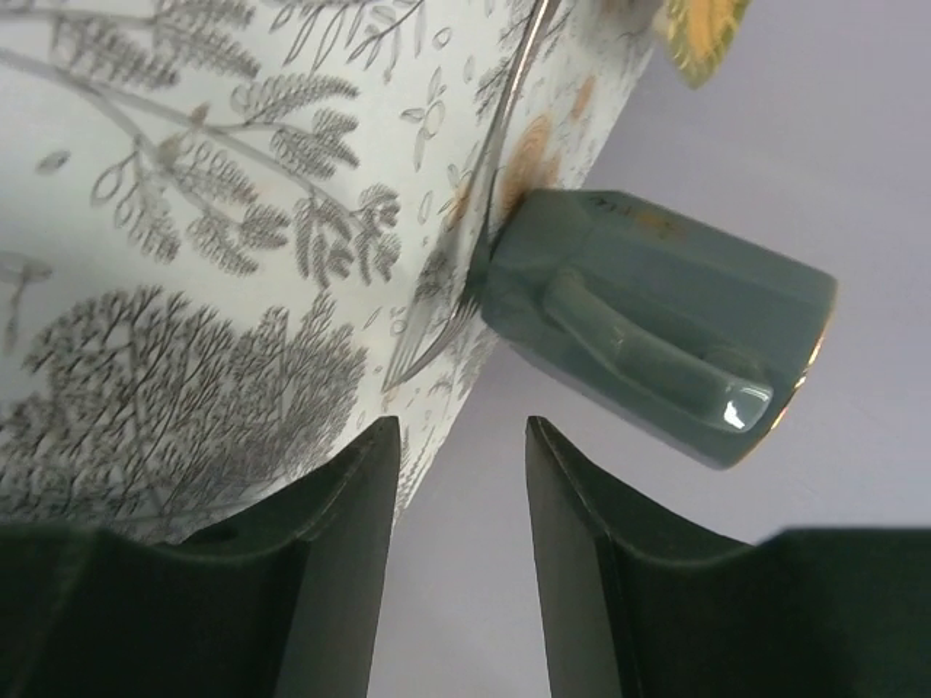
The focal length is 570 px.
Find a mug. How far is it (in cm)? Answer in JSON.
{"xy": [680, 323], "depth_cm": 18.3}
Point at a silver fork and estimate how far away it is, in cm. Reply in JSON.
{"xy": [405, 364], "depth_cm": 19.1}
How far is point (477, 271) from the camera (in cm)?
21.5
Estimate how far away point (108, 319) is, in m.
0.074
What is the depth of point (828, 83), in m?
0.360
